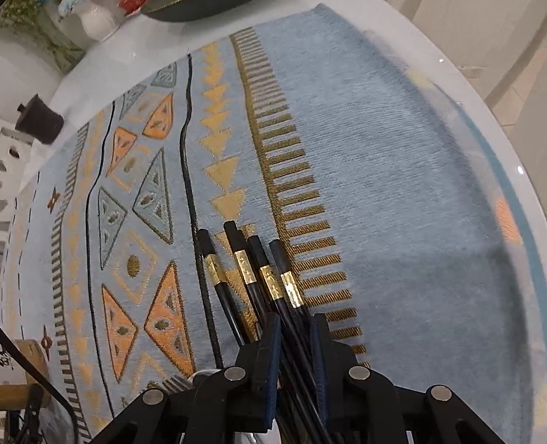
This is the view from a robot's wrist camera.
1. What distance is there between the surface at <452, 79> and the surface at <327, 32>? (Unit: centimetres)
About 13.9 centimetres
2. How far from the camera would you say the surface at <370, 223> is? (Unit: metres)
About 0.154 metres
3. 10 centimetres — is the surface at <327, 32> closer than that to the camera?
No
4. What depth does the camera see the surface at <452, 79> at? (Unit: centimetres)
About 17.4 centimetres
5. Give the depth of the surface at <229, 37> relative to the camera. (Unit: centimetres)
About 28.3 centimetres
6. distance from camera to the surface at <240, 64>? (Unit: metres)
About 0.249 metres
